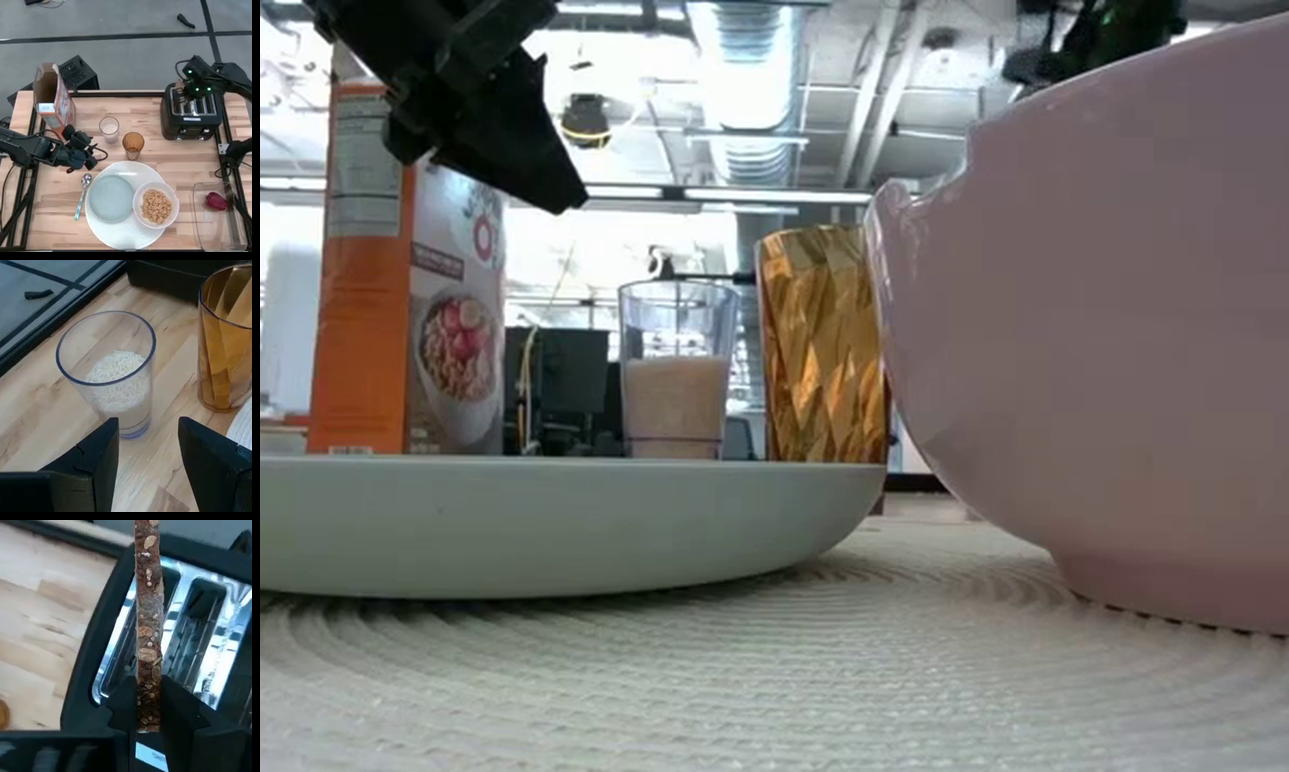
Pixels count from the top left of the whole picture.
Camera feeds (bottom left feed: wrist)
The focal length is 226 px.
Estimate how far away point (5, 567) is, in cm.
40.0
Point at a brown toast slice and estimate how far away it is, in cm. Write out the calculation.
Pixel: (147, 618)
Edge pixels: (136, 626), (162, 625)
Size in the image = √((162 - 136)² + (626 - 625)²) = 26 px
Real size ≈ 1.1 cm
Distance = focal length · real size / size in the image = 226 · 1.1 / 26 = 9.6 cm
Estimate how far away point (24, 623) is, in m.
0.388
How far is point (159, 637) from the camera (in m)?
0.094
